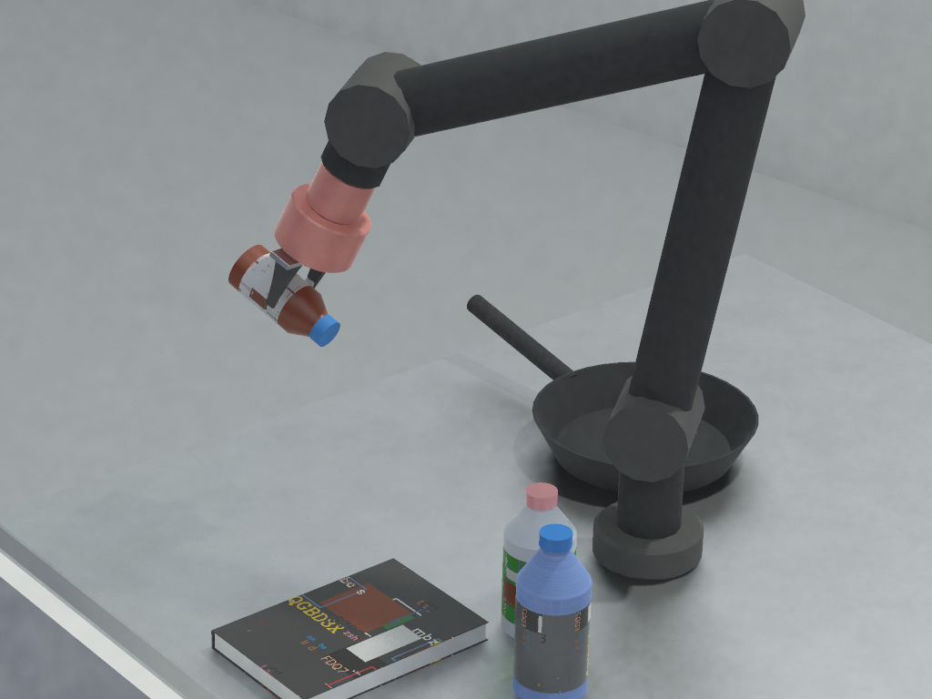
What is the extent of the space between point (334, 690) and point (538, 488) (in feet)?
0.884

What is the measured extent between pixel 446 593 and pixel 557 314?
251.6 centimetres

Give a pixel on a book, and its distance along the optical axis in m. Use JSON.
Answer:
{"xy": [349, 634], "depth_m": 2.602}

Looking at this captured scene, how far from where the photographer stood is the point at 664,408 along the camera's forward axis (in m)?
2.664

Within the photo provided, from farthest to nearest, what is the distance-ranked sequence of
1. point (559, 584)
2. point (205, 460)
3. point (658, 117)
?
point (658, 117) → point (205, 460) → point (559, 584)

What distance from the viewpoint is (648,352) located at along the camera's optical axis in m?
2.658

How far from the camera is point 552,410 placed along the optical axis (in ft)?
9.838

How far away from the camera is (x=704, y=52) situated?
2490 millimetres

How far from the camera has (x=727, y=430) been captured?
299.7 cm

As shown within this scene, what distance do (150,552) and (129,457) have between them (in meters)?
1.892

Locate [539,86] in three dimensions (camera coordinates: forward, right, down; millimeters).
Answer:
(2560, 67, -242)

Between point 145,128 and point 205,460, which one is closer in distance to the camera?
point 205,460

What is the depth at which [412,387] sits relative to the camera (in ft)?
10.154

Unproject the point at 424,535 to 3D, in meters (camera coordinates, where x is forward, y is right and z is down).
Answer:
(2.807, -0.042, 0.187)

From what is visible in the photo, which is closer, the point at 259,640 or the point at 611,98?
the point at 259,640

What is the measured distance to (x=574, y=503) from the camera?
287.0cm

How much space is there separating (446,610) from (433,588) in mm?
41

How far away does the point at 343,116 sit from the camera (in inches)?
102.75
